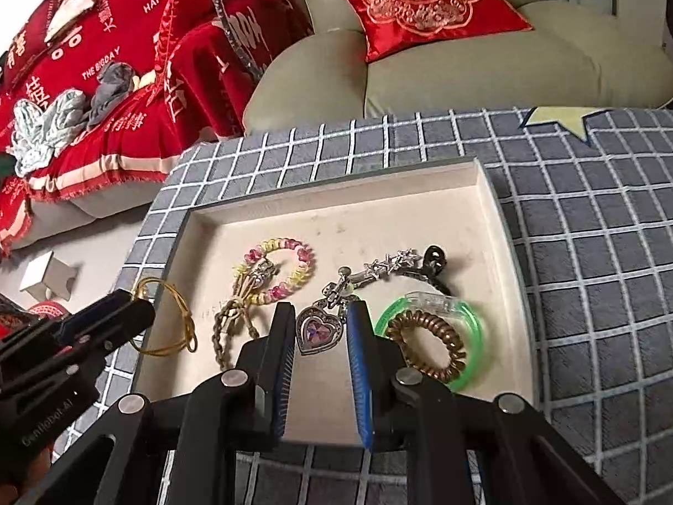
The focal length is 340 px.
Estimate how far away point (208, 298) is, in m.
0.300
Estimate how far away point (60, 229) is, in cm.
140.4
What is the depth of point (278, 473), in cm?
19.0
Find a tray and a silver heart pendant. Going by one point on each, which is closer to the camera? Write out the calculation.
Tray: pixel (356, 220), depth ≈ 29.9 cm
Silver heart pendant: pixel (319, 330), depth ≈ 12.7 cm
Comparison: 12.7 < 29.9
Answer: silver heart pendant
